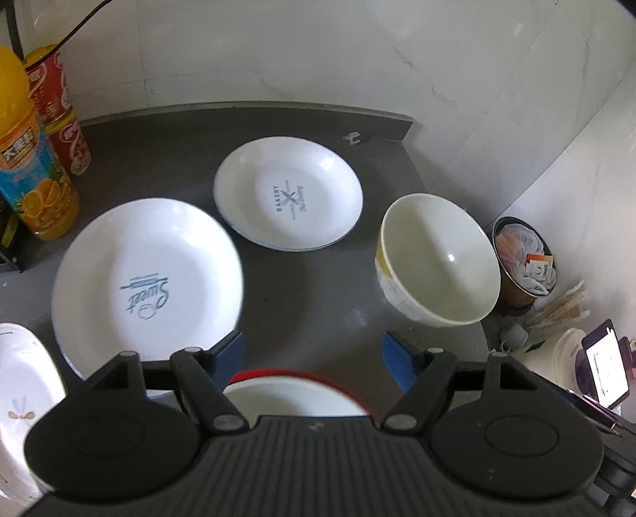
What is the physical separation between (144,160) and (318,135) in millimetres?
261

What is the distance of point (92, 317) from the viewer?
230 mm

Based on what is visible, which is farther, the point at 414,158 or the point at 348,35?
the point at 414,158

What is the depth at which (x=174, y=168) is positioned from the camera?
34.3 cm

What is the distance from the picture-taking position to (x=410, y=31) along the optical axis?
0.971 feet

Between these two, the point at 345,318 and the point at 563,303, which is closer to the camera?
the point at 345,318

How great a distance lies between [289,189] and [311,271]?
0.110 meters

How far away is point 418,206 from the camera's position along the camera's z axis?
1.041 feet

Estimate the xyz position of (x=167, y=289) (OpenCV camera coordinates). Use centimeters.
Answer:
(-15.0, 2.5, 26.9)

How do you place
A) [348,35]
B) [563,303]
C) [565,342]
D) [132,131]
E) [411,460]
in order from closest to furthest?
[411,460] < [348,35] < [132,131] < [565,342] < [563,303]

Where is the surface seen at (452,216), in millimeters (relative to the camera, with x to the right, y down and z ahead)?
(160, -57, 322)

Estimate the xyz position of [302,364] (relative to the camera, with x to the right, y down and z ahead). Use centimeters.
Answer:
(-1.5, 9.6, 27.2)

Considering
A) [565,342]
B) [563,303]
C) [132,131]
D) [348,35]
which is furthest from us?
[563,303]

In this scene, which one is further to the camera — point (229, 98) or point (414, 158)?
point (414, 158)

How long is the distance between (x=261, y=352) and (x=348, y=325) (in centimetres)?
9.4

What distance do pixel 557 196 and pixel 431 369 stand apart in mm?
871

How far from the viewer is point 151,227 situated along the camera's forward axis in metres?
0.280

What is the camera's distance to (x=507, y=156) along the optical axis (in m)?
0.576

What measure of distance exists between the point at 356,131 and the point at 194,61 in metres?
0.269

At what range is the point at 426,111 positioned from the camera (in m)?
0.437

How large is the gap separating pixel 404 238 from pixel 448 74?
0.296 meters

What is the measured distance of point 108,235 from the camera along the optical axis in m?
0.259

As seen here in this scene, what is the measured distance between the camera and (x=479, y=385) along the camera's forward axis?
84 millimetres
